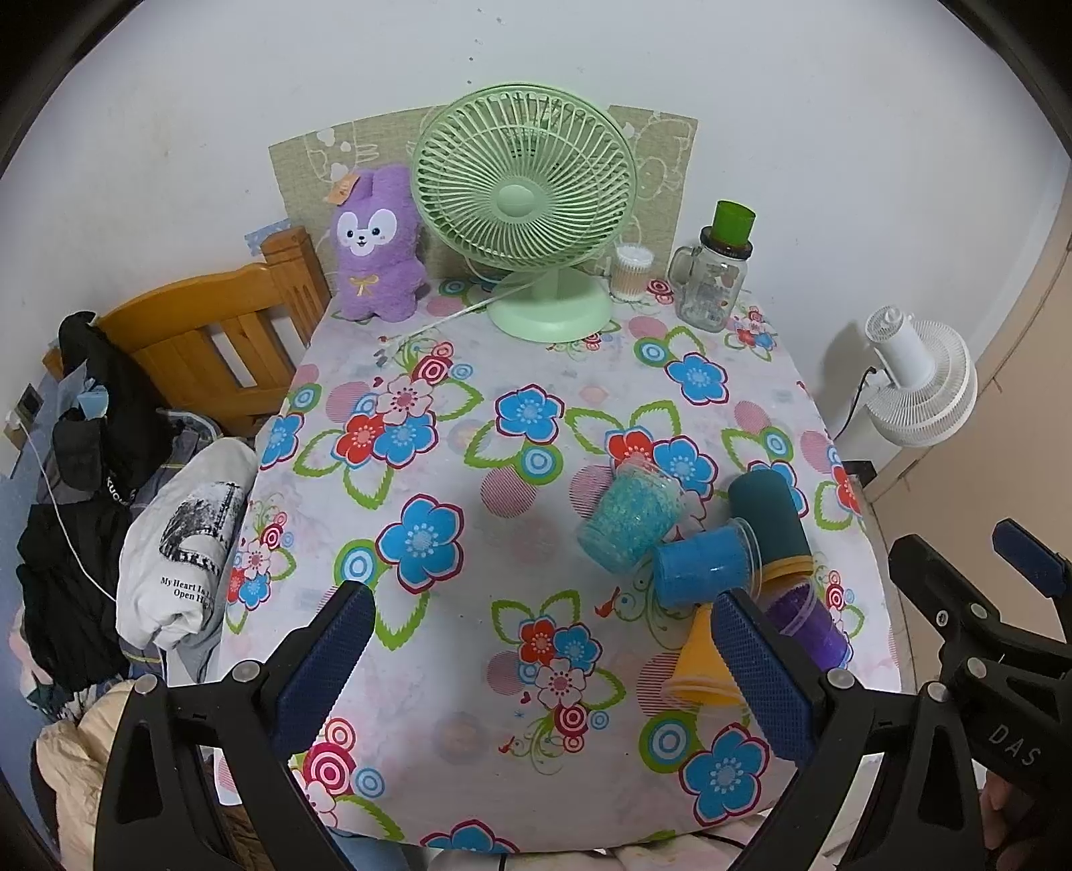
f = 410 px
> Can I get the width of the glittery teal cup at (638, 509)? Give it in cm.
Width-wise, the glittery teal cup at (638, 509) comes in at 6.1 centimetres.
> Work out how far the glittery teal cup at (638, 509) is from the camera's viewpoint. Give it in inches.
Measured from the camera, the glittery teal cup at (638, 509) is 12.7 inches away.
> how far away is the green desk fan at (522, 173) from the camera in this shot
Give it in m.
The camera is separated from the green desk fan at (522, 173) by 0.292 metres.
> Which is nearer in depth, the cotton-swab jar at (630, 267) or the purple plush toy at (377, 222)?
Of the cotton-swab jar at (630, 267) and the purple plush toy at (377, 222), the lower depth value goes to the purple plush toy.
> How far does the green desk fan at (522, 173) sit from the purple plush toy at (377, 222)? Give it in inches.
The green desk fan at (522, 173) lies at a distance from the purple plush toy at (377, 222) of about 10.1 inches.
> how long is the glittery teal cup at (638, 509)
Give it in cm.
A ruler laid along the glittery teal cup at (638, 509) would read about 9.3 centimetres.
